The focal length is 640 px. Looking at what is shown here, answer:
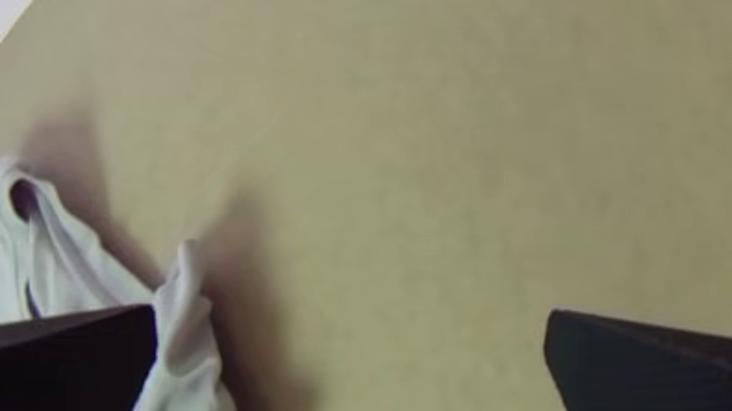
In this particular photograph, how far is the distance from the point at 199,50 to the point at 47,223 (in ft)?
0.439

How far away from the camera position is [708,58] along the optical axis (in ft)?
0.697

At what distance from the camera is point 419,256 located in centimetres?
25.7

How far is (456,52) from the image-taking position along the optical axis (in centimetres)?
26.1

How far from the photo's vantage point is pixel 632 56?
227mm

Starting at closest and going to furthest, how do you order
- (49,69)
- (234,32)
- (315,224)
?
1. (315,224)
2. (234,32)
3. (49,69)

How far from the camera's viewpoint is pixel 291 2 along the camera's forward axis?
0.305 m

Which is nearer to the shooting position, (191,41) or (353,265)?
(353,265)

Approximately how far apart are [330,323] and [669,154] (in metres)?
0.154

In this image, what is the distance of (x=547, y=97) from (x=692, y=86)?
58 millimetres

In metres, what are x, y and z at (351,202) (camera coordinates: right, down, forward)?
(-0.006, -0.001, 0.274)

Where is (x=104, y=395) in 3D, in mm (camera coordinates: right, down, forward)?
(-39, 29, 87)

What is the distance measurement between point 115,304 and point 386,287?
14.9 centimetres

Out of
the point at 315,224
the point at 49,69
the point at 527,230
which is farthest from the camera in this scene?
the point at 49,69

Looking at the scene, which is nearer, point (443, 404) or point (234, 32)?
point (443, 404)

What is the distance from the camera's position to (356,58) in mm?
283

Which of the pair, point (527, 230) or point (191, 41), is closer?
point (527, 230)

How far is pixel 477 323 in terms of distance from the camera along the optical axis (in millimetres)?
242

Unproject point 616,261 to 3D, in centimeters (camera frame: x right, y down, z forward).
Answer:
(9.1, 2.2, 22.1)

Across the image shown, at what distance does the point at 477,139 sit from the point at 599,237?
6.3 cm

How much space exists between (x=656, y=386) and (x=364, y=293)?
0.196 meters

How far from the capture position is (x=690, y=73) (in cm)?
21.5

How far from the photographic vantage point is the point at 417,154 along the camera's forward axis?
10.35 inches
